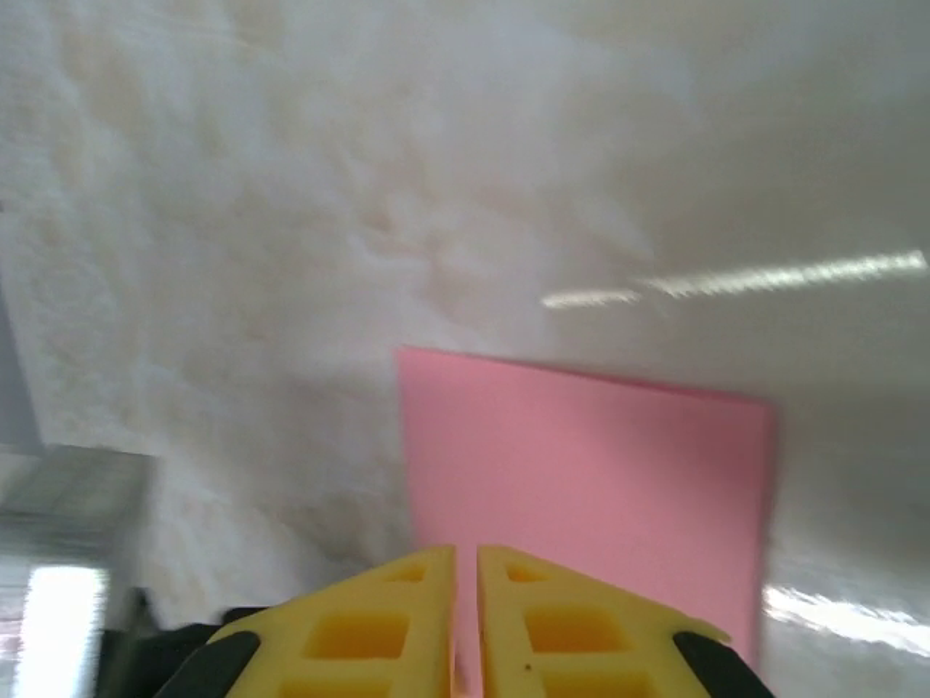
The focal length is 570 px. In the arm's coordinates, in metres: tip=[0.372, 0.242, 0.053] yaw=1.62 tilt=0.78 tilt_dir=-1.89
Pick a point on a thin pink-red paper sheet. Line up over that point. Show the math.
Thin pink-red paper sheet: at (628, 483)
Spot straight below the gripper: (594, 494)
Error right in the image ≈ 0.007 m
Error up in the image ≈ 0.005 m
Image right, in the arm's axes = (cos(yaw), sin(yaw)) = (cos(1.62), sin(1.62)) = (-0.049, 0.999)
Image up, in the arm's axes = (-sin(yaw), cos(yaw)) = (-0.999, -0.049)
Move = error right · image right + error up · image up = 0.007 · (-0.049, 0.999) + 0.005 · (-0.999, -0.049) = (-0.005, 0.007) m
New position = tip + move = (0.372, 0.242) + (-0.005, 0.007) = (0.367, 0.249) m
Length of the move = √((-0.005)² + 0.007²) = 0.009 m
Lined up before the move (within 0.02 m)? 0.009 < 0.02, so yes
